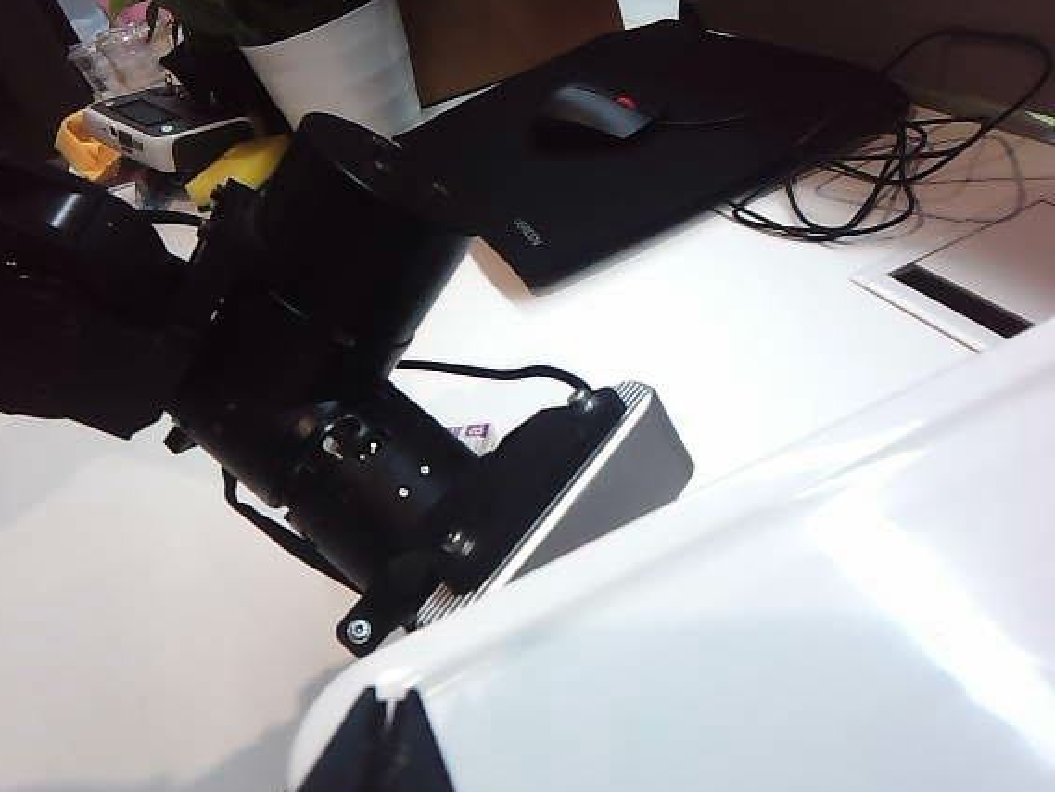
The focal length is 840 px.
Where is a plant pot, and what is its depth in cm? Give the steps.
Location: (347, 69)
Edge pixels: (278, 107), (407, 55)
Size in pixels = sqrt((407 - 278)^2 + (107 - 55)^2) = 139 px
True size ≈ 13.6 cm
Distance from the camera = focal length * true size / size in pixels = 840 * 13.6 / 139 = 82.2 cm
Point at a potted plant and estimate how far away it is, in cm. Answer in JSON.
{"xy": [316, 23], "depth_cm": 77.9}
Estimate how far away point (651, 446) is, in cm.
19.5
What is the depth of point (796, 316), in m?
0.444
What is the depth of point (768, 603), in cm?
12.6
